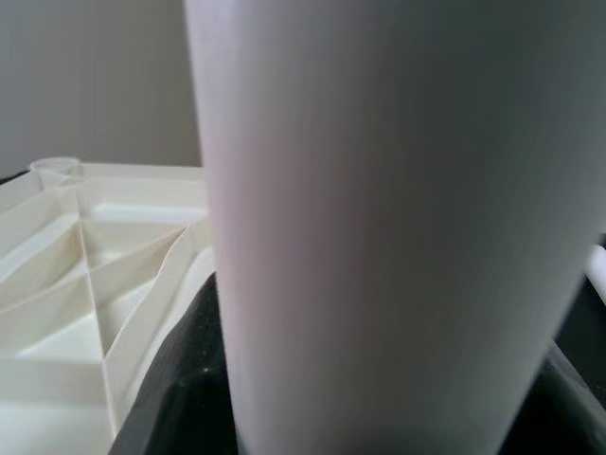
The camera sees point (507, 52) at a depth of thirty-seven millimetres.
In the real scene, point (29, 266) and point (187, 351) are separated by three hundred nineteen millimetres, point to point.
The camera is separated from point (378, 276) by forty-seven millimetres.
